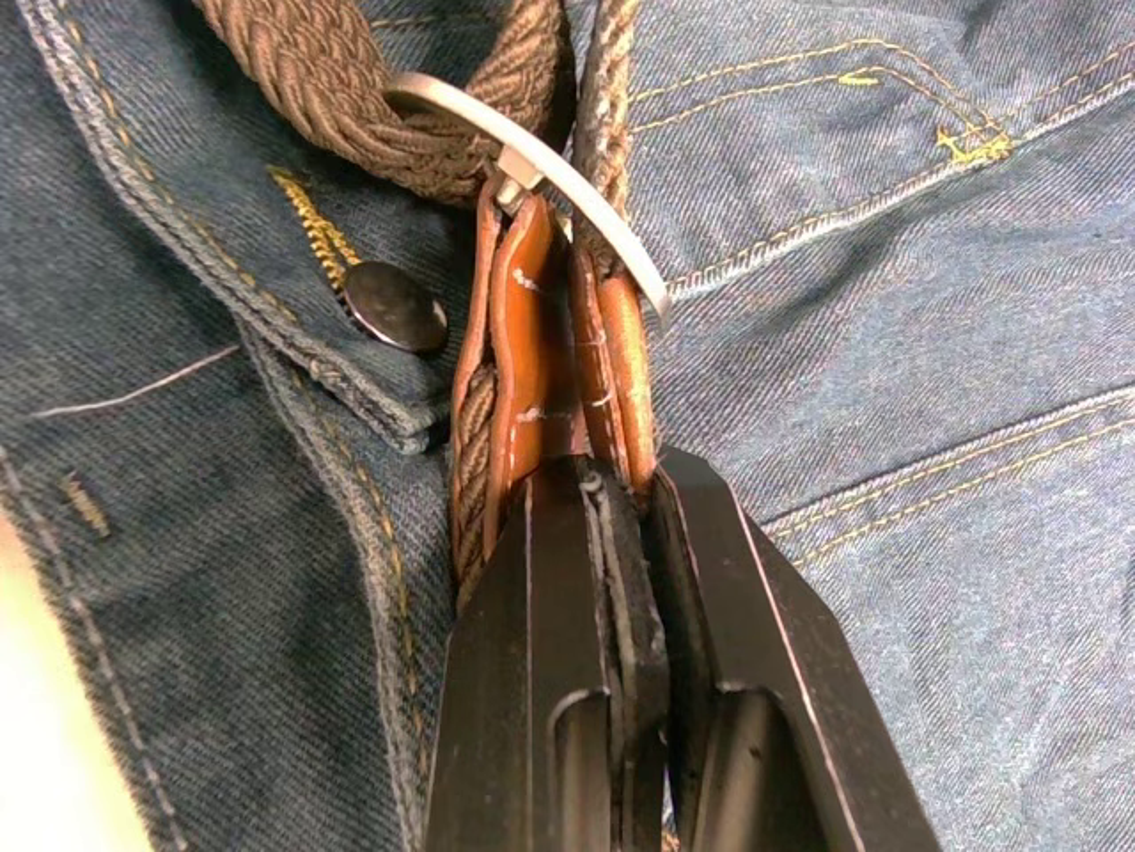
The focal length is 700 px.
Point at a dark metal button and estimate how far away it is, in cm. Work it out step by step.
Pixel: (396, 304)
Opposite edges: (346, 274), (446, 344)
Apparent size = √((446 − 346)² + (344 − 274)²) = 122 px
Real size ≈ 1.6 cm
Depth = focal length × real size / apparent size = 700 × 1.6 / 122 = 9.2 cm
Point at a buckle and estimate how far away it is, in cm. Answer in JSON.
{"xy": [532, 167], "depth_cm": 8.2}
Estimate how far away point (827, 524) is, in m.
0.11
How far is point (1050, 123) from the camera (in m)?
0.15
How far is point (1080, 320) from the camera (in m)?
0.14
